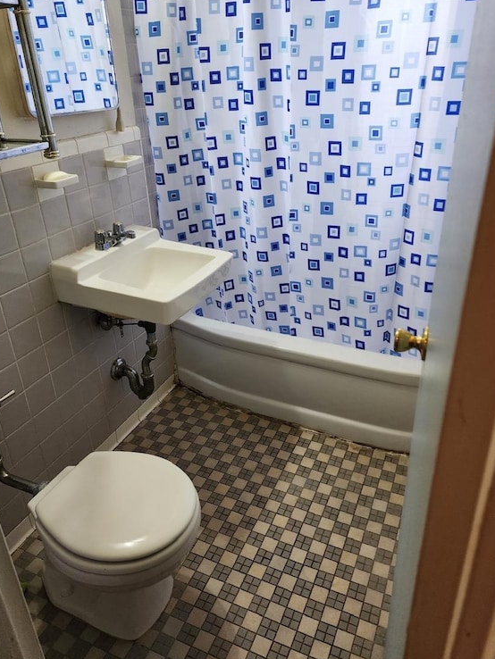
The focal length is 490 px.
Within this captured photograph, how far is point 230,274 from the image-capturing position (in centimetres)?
224

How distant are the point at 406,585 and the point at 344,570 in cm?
102

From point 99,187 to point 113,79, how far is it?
0.42m

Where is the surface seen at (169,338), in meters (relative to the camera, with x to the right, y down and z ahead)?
(-0.37, 0.04, 2.36)

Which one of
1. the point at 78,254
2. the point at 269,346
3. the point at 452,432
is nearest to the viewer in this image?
the point at 452,432

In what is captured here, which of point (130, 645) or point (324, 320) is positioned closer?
point (130, 645)

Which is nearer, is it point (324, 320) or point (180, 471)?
point (180, 471)

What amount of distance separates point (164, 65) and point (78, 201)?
2.28ft

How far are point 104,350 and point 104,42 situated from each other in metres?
1.13

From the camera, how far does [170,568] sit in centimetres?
126

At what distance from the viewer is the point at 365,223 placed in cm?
186

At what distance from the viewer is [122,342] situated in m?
2.04

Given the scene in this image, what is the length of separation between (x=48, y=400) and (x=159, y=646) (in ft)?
2.74

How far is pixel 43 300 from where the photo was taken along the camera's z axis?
162 centimetres

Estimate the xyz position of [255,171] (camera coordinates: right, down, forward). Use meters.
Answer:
(0.03, -0.63, 1.96)

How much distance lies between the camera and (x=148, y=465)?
1.43 metres

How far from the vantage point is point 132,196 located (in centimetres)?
195

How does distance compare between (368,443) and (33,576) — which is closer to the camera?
(33,576)

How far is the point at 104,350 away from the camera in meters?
1.93

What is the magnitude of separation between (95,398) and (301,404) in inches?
33.6

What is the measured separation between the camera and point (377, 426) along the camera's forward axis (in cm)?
201

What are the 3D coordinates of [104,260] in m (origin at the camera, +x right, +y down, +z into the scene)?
(-0.50, -0.24, 1.71)

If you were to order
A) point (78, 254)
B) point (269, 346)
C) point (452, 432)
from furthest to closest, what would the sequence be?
point (269, 346) > point (78, 254) > point (452, 432)
